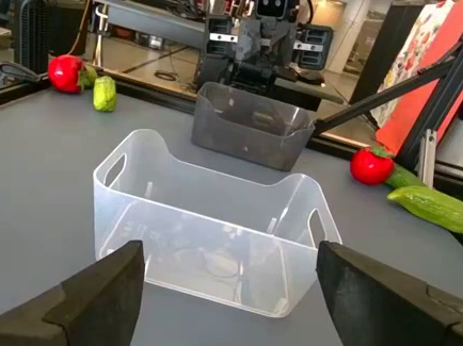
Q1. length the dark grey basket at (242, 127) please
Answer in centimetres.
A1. approximately 18.2 cm

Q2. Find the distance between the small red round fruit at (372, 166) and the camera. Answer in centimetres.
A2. approximately 60.0 cm

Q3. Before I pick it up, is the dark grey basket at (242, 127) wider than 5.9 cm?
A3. yes

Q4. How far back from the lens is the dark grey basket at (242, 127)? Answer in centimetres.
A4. approximately 53.9 cm

